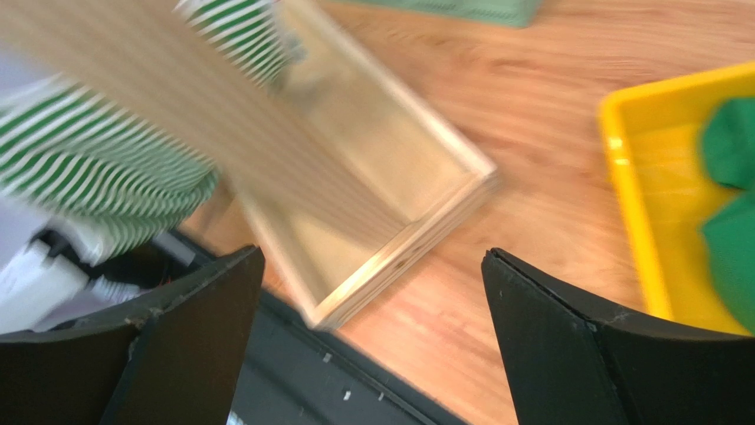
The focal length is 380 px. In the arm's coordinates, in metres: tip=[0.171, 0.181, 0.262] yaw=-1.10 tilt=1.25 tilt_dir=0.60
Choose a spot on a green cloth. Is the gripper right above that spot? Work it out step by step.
Green cloth: pixel (729, 130)
Where the gripper would land: (473, 309)
Gap right in the image ≈ 0.225 m
Gap up in the image ≈ 0.132 m
Image right, in the arm's axes = (cos(yaw), sin(yaw)) = (cos(-1.10), sin(-1.10)) = (0.454, -0.891)
Image up, in the arm's axes = (-sin(yaw), cos(yaw)) = (0.891, 0.454)
Move = gap right · image right + gap up · image up = 0.225 · (0.454, -0.891) + 0.132 · (0.891, 0.454) = (0.220, -0.141) m
New position = tip + move = (0.171, 0.181) + (0.220, -0.141) = (0.391, 0.040) m
Length of the move = √(0.220² + (-0.141)²) = 0.261 m
Lined up (within 0.02 m)? 0.261 ≥ 0.02, so no
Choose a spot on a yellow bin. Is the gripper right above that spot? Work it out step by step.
Yellow bin: pixel (656, 113)
Where the gripper would land: (473, 309)
Gap right in the image ≈ 0.180 m
Gap up in the image ≈ 0.159 m
Image right, in the arm's axes = (cos(yaw), sin(yaw)) = (cos(-1.10), sin(-1.10)) = (0.454, -0.891)
Image up, in the arm's axes = (-sin(yaw), cos(yaw)) = (0.891, 0.454)
Move = gap right · image right + gap up · image up = 0.180 · (0.454, -0.891) + 0.159 · (0.891, 0.454) = (0.223, -0.088) m
New position = tip + move = (0.171, 0.181) + (0.223, -0.088) = (0.394, 0.093) m
Length of the move = √(0.223² + (-0.088)²) = 0.240 m
Lined up (within 0.02 m)? 0.240 ≥ 0.02, so no
